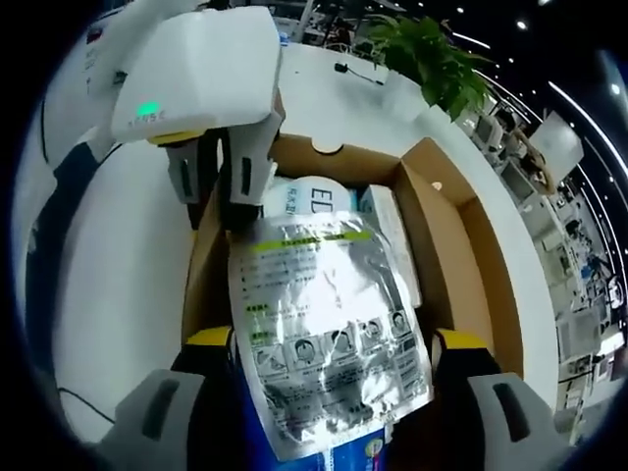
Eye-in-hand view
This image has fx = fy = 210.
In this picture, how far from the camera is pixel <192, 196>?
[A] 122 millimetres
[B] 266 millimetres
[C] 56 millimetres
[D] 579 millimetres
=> [A] 122 millimetres
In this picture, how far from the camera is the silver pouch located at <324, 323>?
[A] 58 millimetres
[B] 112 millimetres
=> [B] 112 millimetres
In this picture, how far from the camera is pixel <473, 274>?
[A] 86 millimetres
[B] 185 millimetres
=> [B] 185 millimetres
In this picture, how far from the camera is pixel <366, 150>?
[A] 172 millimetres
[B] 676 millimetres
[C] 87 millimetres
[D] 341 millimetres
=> [A] 172 millimetres
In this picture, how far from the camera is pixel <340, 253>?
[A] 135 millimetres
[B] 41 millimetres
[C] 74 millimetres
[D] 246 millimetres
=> [A] 135 millimetres
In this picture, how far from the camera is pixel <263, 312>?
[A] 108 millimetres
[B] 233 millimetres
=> [A] 108 millimetres
